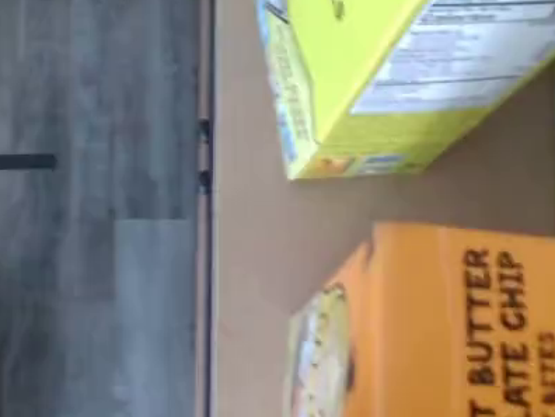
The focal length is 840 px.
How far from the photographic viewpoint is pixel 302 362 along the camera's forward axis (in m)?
0.23

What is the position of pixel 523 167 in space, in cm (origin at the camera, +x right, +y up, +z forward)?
(8.9, 1.5, 30.6)

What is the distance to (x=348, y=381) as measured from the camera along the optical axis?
6.05 inches

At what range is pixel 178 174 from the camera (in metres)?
1.03

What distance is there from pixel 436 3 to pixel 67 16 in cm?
97.0

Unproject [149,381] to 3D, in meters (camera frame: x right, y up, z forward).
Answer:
(-0.147, -0.197, 0.970)

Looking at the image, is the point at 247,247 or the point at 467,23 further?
the point at 247,247

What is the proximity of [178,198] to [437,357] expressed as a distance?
90.0cm

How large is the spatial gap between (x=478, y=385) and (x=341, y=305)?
4.2 cm

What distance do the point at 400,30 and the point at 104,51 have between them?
3.051 feet

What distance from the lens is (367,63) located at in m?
0.20

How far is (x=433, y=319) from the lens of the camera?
0.454 ft

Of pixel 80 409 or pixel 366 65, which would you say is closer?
pixel 366 65

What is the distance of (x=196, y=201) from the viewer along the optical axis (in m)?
1.02

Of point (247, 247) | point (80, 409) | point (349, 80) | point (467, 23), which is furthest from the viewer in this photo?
point (80, 409)

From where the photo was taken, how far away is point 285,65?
270 mm

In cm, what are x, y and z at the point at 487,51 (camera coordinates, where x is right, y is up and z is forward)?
(4.8, 3.6, 19.6)

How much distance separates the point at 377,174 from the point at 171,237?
2.408 ft

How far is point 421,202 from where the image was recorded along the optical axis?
0.30 metres

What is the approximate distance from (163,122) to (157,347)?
27.5cm

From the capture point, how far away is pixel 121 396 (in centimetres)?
96.3

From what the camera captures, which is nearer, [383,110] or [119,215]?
[383,110]

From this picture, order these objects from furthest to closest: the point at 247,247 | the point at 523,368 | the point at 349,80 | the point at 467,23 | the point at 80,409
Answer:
the point at 80,409
the point at 247,247
the point at 349,80
the point at 467,23
the point at 523,368
